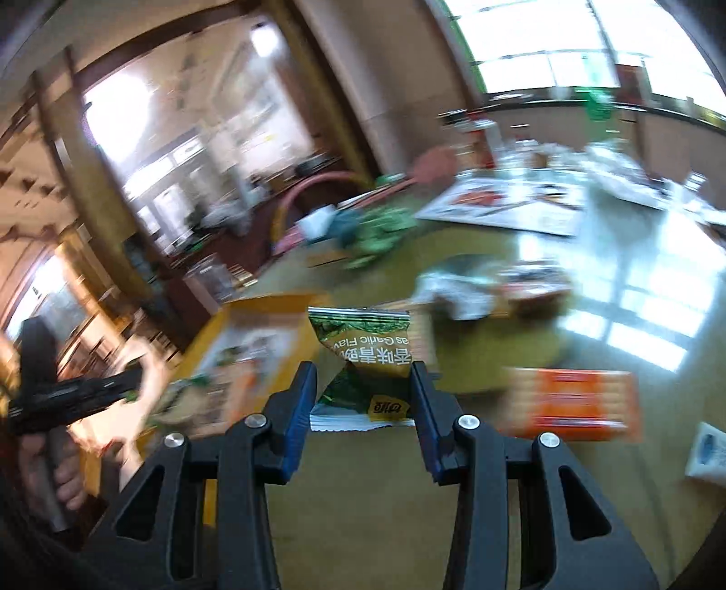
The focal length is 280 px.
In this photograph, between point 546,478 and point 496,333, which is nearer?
point 546,478

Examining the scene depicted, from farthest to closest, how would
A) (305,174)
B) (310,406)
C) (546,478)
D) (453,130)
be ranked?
(305,174), (453,130), (310,406), (546,478)

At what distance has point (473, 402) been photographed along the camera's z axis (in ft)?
0.77

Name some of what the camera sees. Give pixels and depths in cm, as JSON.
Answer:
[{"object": "green pea packet", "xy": [363, 350], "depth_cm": 11.5}, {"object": "table", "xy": [363, 490], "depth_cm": 21.6}]

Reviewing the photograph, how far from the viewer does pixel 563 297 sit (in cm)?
24.0

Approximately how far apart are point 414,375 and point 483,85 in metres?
1.77

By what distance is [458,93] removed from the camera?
1.21 m

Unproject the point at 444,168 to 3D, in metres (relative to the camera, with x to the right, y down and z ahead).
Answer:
(0.237, -0.370, 0.702)

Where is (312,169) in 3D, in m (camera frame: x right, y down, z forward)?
(-0.281, -0.766, 1.511)

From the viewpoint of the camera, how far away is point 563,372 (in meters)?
0.17

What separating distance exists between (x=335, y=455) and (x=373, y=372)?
0.647ft

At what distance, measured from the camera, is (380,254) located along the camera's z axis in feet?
1.59

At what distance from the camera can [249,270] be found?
1.38 metres

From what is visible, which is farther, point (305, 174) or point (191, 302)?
point (305, 174)

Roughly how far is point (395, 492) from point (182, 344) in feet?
4.79

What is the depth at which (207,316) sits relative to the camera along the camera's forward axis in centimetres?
127.3

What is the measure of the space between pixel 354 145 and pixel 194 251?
1238mm

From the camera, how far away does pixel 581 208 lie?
1.165 ft
